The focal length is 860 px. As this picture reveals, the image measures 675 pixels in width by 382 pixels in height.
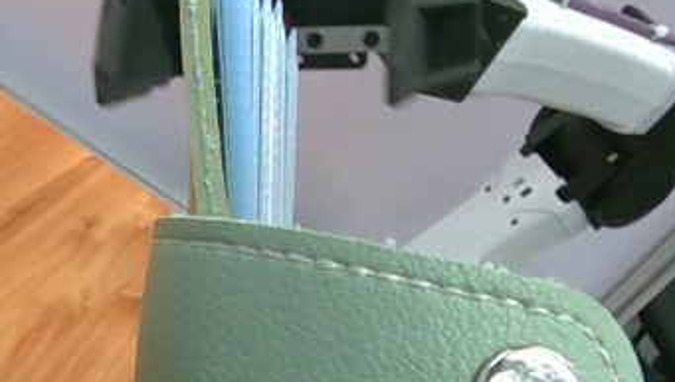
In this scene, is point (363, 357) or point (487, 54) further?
point (487, 54)

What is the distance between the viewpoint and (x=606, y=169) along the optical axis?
23.07 inches

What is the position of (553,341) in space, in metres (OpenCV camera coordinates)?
(0.018, 0.013, 0.075)

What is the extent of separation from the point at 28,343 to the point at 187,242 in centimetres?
64.3

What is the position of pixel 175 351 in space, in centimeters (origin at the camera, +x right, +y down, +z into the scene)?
(-1.6, 1.6, 8.4)

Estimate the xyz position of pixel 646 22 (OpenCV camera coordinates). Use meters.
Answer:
(0.206, -0.112, 0.607)

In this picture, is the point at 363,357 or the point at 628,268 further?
the point at 628,268

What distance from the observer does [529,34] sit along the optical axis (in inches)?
18.22

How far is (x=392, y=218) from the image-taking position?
96.5 centimetres

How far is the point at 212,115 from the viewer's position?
0.11m

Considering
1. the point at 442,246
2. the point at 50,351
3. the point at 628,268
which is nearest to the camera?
the point at 442,246

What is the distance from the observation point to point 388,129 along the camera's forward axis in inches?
36.13

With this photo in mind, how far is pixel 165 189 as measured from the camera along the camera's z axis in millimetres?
996

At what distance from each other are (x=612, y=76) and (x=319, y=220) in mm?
524

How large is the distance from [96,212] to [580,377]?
31.91 inches

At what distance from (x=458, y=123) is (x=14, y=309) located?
474 millimetres

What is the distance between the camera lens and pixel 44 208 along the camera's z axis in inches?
31.59

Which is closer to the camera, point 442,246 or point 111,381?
point 442,246

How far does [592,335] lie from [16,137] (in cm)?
86.5

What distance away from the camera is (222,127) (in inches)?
4.25

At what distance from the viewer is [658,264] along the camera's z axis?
0.89 meters

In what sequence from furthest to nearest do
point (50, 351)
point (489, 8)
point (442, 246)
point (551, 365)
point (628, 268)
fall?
1. point (628, 268)
2. point (50, 351)
3. point (442, 246)
4. point (489, 8)
5. point (551, 365)

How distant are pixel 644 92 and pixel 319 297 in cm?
48.5
